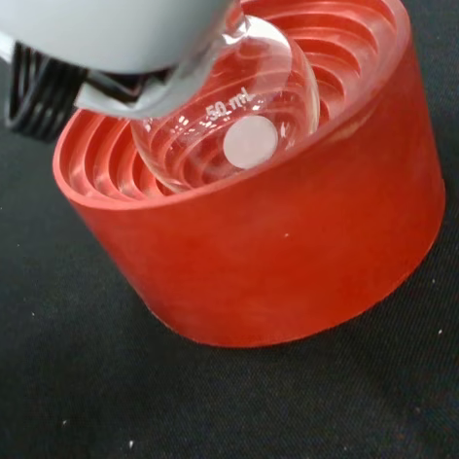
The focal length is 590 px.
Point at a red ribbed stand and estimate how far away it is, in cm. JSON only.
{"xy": [294, 235], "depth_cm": 12.4}
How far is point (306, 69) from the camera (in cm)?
14.2
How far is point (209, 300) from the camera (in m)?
0.139
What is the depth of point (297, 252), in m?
0.126
